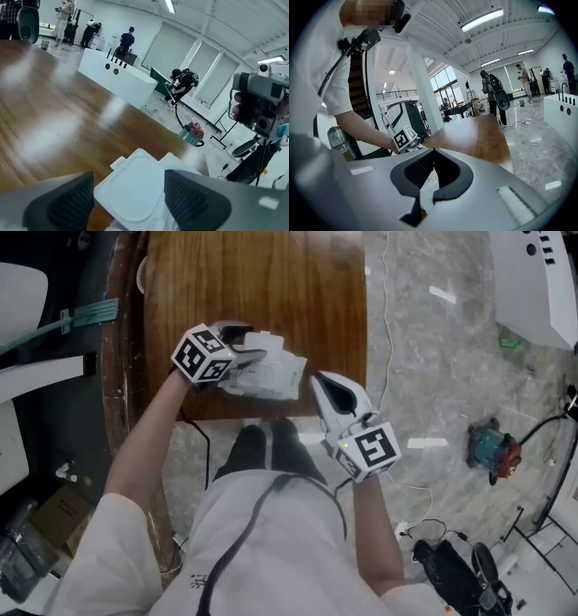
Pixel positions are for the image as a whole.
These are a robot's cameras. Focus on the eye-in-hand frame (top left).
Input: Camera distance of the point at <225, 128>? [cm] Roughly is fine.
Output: Maybe 370 centimetres.
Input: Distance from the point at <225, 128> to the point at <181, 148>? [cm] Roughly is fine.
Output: Just about 430 centimetres.
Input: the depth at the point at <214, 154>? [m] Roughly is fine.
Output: Somewhere near 2.43 metres.
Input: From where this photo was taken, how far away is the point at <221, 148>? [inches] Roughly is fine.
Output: I'd say 117 inches.
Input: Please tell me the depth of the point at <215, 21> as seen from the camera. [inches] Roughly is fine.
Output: It's roughly 109 inches from the lens.
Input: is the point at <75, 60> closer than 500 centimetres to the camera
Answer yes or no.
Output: yes
